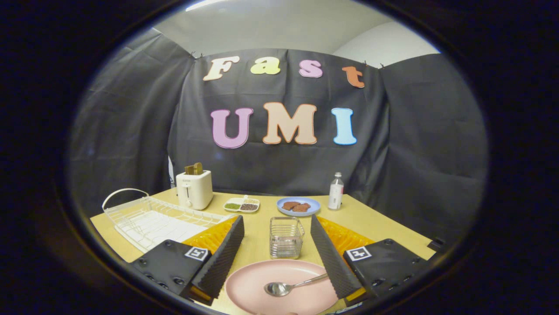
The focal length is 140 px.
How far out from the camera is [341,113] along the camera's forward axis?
3.155 ft

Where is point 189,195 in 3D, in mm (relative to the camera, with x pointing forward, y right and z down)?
(475, -376, 147)

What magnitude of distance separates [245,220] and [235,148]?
0.59m

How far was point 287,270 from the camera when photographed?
0.754 feet

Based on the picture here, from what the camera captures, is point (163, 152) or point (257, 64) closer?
point (163, 152)

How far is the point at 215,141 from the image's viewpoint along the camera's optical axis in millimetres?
900

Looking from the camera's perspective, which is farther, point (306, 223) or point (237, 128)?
point (237, 128)

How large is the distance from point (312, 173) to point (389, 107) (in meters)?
1.02

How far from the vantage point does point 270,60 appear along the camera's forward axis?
86.4 centimetres

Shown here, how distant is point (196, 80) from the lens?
801 mm

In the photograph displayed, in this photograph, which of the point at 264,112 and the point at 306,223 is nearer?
the point at 306,223

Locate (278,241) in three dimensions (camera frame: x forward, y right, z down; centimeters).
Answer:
(26.0, -0.8, 19.0)

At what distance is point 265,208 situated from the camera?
0.63m

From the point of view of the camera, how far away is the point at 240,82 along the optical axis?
34.18 inches

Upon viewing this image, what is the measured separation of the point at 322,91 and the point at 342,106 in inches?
8.19

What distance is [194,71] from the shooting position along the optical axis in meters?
0.77

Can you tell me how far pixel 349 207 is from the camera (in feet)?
2.07

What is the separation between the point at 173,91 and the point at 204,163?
29.58 inches

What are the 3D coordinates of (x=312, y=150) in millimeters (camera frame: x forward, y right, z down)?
(972, 204, -105)

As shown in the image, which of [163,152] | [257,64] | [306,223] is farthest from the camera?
[257,64]

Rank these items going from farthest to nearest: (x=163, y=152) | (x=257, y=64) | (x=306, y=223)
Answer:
(x=257, y=64) > (x=163, y=152) > (x=306, y=223)

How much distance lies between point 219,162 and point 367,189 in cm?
112.5

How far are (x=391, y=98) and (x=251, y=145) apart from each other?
1.33 meters
